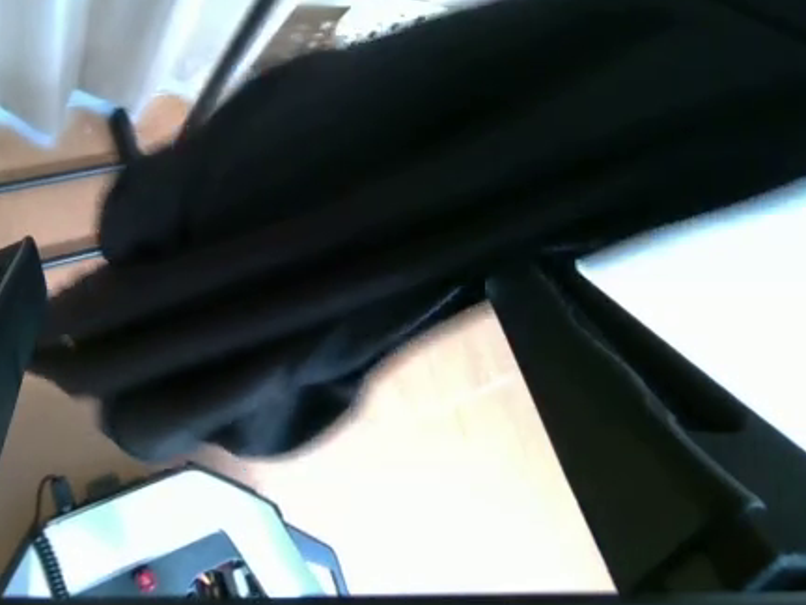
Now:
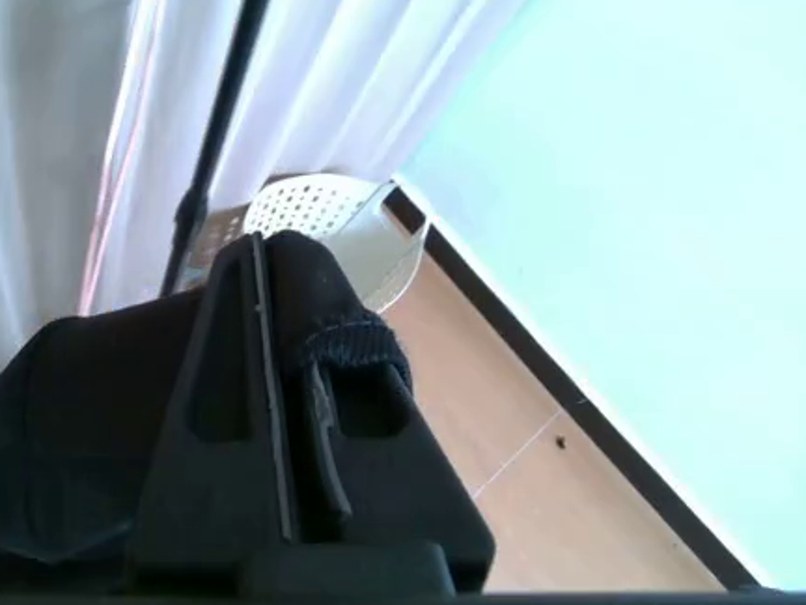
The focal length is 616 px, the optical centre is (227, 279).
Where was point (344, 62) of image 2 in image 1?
out of view
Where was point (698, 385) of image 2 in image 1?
[733, 370]
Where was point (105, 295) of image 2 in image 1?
[161, 52]
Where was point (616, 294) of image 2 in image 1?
[694, 251]
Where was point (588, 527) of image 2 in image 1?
[552, 466]
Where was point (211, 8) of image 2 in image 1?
out of view
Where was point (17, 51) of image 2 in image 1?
out of view
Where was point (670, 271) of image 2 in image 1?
[771, 242]
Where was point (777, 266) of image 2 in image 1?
out of view
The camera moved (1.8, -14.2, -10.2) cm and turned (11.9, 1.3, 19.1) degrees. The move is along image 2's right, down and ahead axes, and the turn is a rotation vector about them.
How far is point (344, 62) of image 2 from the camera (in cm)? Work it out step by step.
In image 1: out of view, so can't triangulate
Estimated depth: about 107.0 cm
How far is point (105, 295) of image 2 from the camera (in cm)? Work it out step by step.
In image 1: (161, 52)
Lens distortion: small
Corrected for the turn = (161, 52) rotated by (-11.9, -1.3, -19.1) degrees = (103, 220)
Disparity in y = 220 - 295 = -75 px
Pixels from centre = 220 - 279 = -59 px
Depth = (focal length * move down - pixels from centre * move ahead) / disparity = (616 * (-14.2) - (-59) * (-10.2)) / (-75) = (-8747.2 - 601.8) / (-75) = -9349 / (-75) = 124.7 cm
